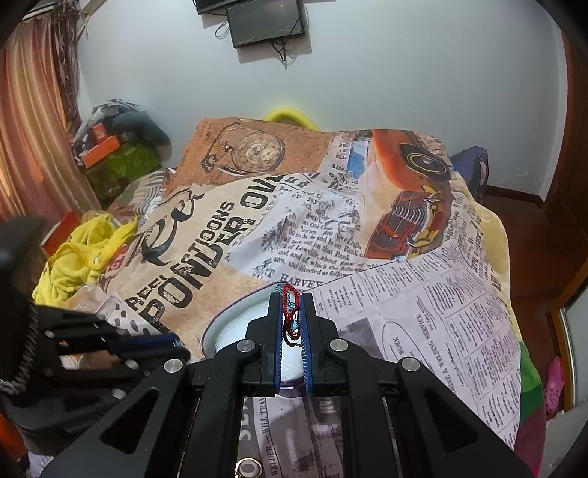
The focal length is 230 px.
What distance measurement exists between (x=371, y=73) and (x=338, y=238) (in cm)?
118.8

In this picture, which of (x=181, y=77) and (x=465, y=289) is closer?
(x=465, y=289)

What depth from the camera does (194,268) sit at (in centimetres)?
24.7

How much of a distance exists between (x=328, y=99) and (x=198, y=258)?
1228 mm

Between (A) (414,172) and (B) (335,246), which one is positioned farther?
(A) (414,172)

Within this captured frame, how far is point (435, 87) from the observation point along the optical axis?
2.978 feet

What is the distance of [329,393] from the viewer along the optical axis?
66 millimetres

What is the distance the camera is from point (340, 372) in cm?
6.9

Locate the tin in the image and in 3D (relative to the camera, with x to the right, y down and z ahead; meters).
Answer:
[219,333], at (-0.065, 0.082, 0.183)

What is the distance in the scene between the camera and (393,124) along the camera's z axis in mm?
1139

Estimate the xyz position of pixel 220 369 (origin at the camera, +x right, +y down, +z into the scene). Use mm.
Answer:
(-23, 42, 64)

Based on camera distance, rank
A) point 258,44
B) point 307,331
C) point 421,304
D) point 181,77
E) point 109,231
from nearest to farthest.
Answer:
point 307,331, point 421,304, point 109,231, point 258,44, point 181,77

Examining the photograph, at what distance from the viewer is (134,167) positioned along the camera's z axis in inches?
50.52

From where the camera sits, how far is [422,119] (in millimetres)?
1069

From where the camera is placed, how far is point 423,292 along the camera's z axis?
0.674 ft

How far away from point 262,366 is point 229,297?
0.183 m

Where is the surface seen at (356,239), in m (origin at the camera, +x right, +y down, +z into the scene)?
(0.077, 0.001, 0.281)

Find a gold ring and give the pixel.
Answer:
(247, 466)

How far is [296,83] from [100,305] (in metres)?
1.335
